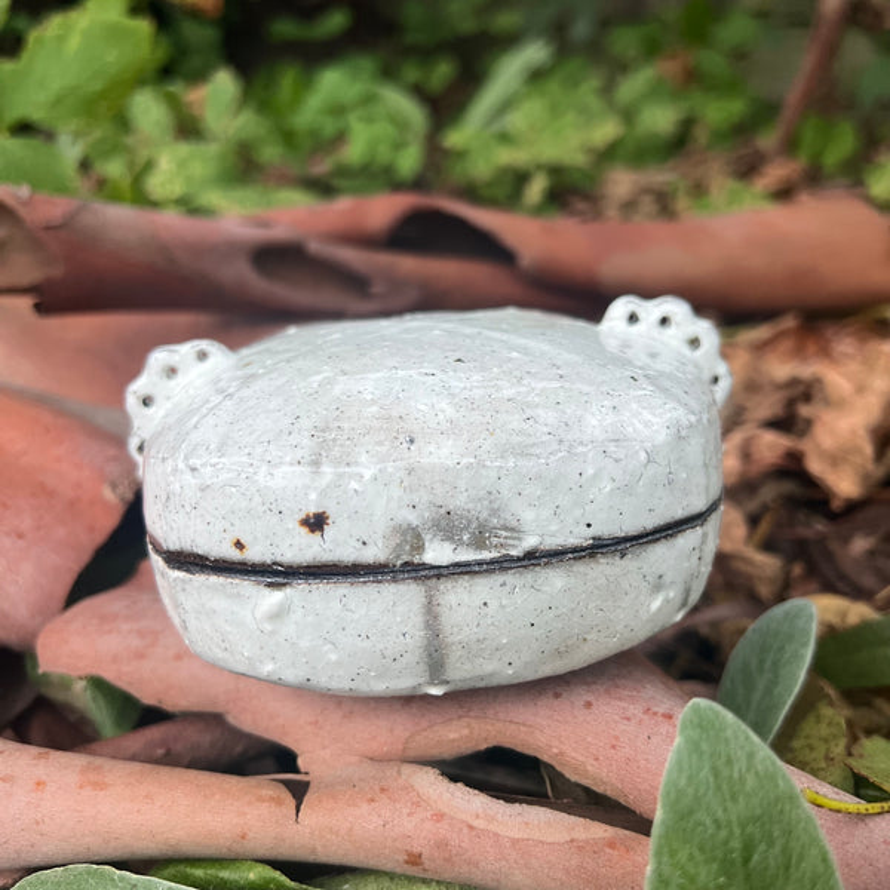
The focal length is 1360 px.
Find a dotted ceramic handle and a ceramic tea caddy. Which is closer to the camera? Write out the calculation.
Dotted ceramic handle: at (166, 384), depth ≈ 29.4 cm
Ceramic tea caddy: at (433, 493), depth ≈ 24.7 cm
Depths: 24.7 < 29.4
Closer: ceramic tea caddy
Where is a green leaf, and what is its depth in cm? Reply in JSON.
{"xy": [91, 880], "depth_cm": 25.0}
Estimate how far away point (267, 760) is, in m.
0.301
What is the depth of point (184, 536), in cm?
26.1
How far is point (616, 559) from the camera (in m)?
0.256
